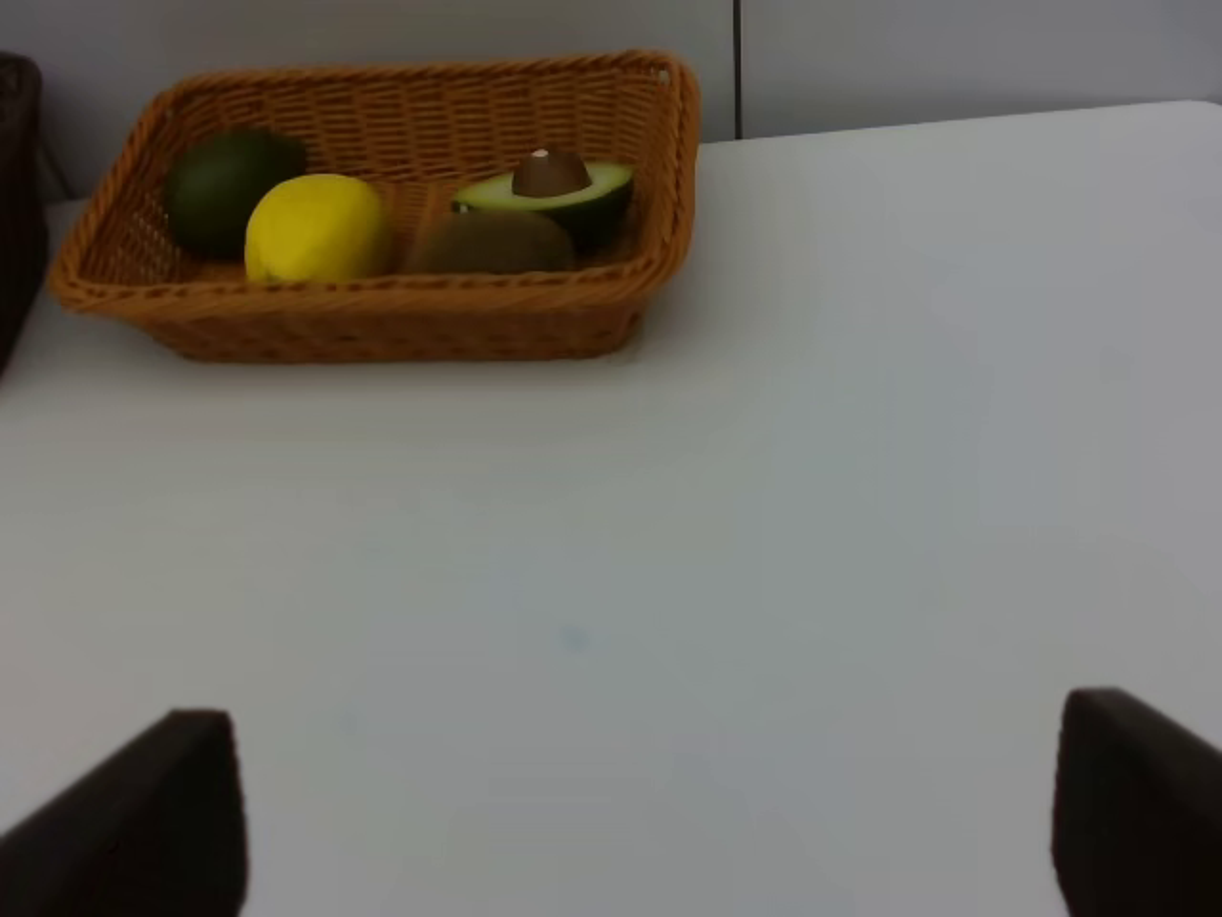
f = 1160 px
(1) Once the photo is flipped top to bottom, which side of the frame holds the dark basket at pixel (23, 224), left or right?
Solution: left
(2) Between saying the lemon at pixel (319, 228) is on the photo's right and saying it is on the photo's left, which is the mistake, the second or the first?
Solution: the first
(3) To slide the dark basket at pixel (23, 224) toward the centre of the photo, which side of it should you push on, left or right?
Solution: left
